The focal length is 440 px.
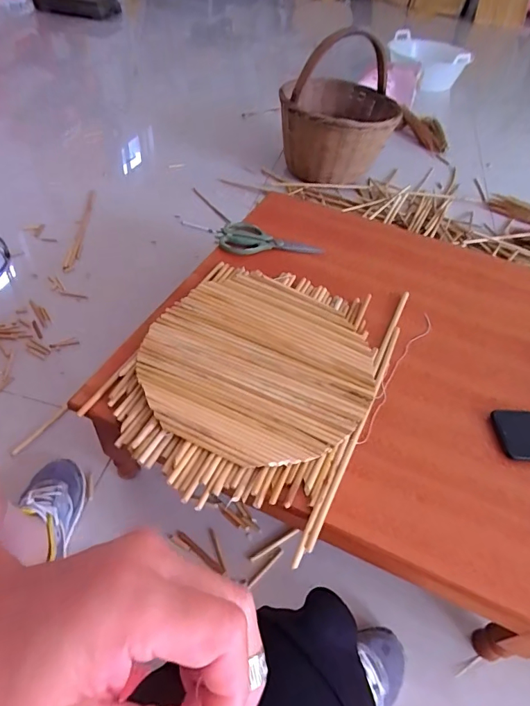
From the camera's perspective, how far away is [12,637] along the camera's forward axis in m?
0.145

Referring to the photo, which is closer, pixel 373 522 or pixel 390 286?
pixel 373 522

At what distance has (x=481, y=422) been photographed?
641 millimetres

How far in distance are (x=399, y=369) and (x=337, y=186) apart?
3.671 feet

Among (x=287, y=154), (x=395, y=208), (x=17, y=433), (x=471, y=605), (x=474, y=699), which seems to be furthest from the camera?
(x=287, y=154)

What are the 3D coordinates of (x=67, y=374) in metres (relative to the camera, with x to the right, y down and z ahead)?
(-0.431, 0.046, 0.955)

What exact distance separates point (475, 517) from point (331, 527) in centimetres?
18.8

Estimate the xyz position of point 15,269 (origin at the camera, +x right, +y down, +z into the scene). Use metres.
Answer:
(-0.705, -0.236, 1.237)

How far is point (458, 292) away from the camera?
0.828 metres

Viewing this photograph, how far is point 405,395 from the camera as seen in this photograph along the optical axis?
0.659 m

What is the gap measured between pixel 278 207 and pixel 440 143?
4.369 feet

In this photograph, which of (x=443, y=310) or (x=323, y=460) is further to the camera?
(x=443, y=310)

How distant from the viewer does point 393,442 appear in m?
0.609

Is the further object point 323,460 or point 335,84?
point 335,84

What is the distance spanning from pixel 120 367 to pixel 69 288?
1.966 ft

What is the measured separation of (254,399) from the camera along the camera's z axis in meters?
0.612

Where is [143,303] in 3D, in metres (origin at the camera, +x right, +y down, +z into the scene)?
(-0.318, -0.130, 1.150)

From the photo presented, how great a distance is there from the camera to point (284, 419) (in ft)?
1.951

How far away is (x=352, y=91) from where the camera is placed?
178.8 centimetres

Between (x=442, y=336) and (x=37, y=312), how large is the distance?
0.916 meters

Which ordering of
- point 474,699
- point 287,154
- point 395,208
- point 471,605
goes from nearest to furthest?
1. point 471,605
2. point 474,699
3. point 395,208
4. point 287,154

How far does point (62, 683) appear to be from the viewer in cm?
14.0

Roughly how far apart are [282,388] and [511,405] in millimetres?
354
